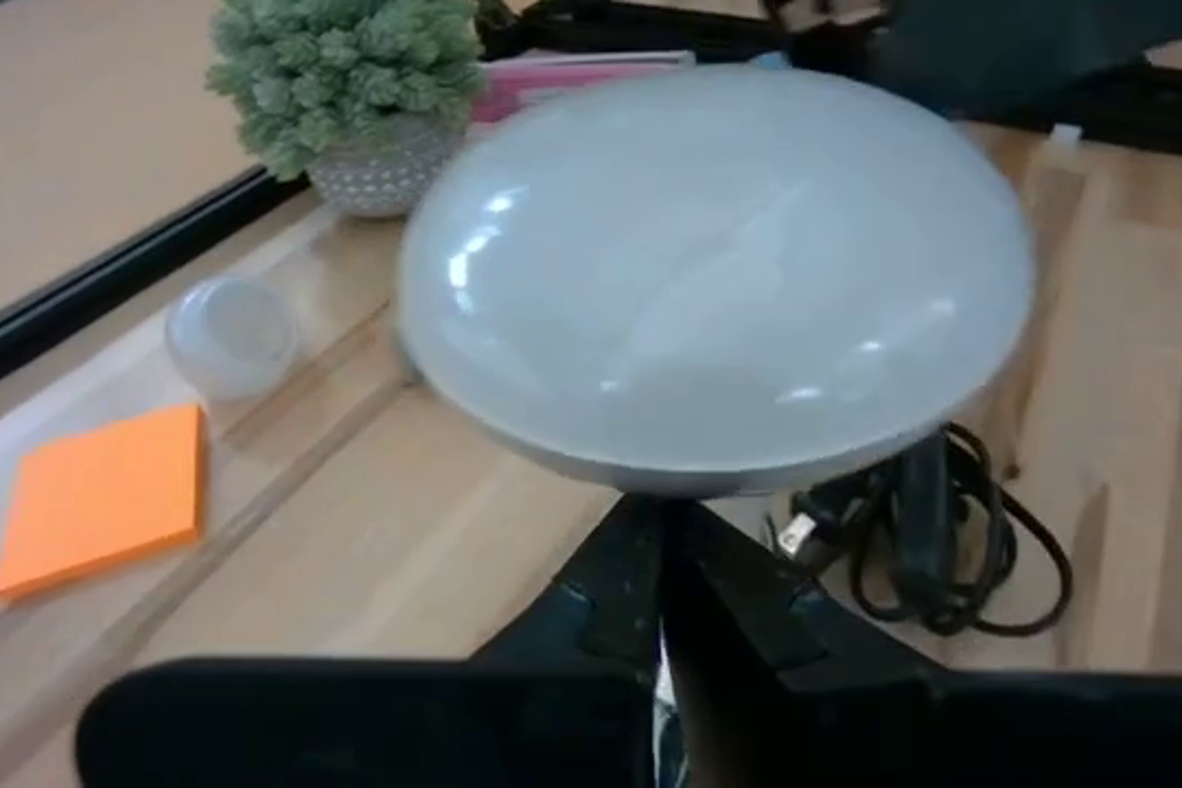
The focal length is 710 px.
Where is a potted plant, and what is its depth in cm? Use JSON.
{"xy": [349, 75], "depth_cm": 35.7}
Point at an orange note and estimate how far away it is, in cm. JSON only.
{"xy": [106, 506], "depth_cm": 28.8}
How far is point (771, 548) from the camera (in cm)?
25.4
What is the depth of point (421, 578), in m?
0.261
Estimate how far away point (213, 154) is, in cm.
53.8
